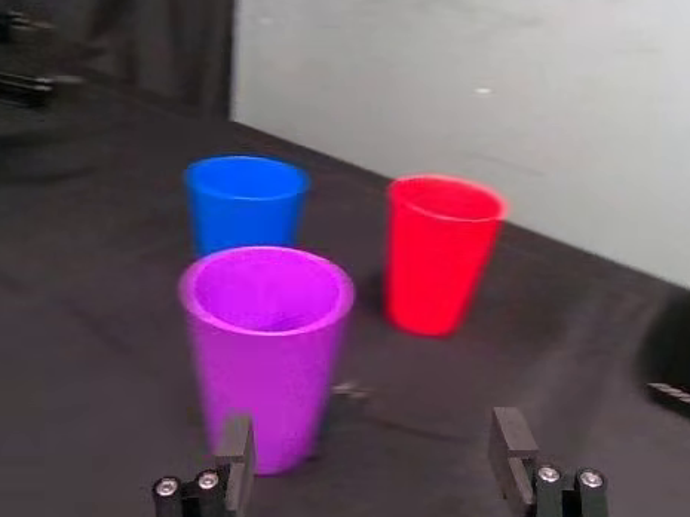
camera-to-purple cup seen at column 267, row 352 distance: 8.1 in.
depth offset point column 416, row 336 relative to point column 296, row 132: -25.5 in.
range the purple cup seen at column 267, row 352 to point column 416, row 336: 6.5 in.
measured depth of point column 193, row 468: 9.7 in.
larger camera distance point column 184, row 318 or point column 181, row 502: Point column 184, row 318.
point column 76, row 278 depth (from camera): 14.2 in.
